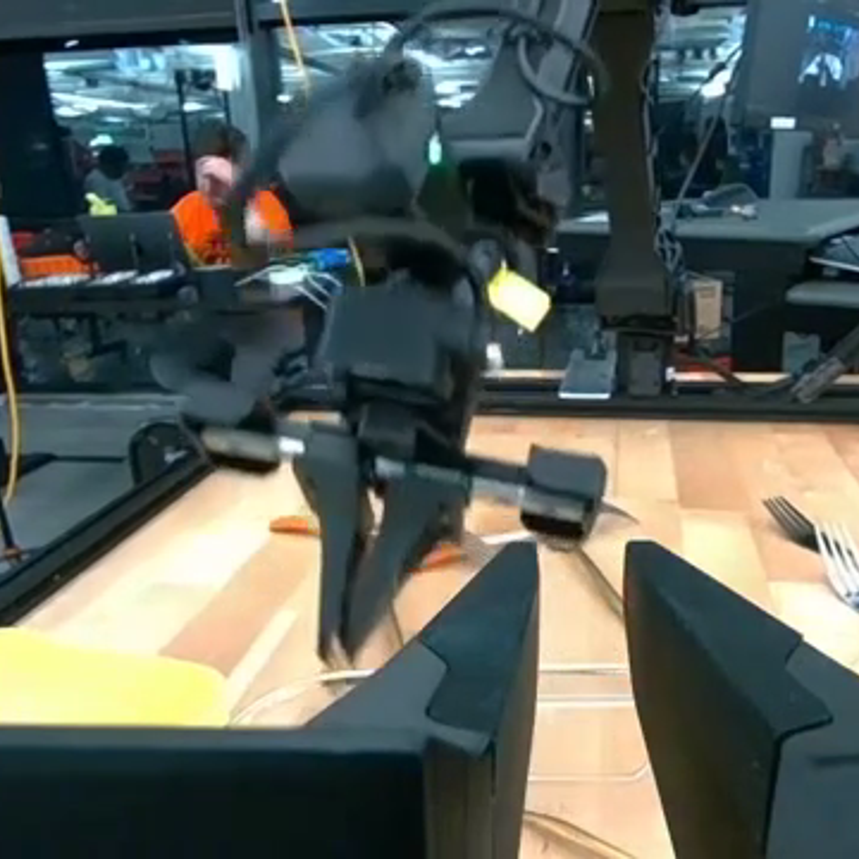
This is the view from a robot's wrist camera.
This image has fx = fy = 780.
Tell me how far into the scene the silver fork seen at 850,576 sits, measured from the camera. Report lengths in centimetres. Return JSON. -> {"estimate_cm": 45.6}
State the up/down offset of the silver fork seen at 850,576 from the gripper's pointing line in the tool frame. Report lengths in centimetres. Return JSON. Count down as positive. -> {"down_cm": 17.7}
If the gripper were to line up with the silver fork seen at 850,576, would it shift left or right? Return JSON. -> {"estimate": "right"}
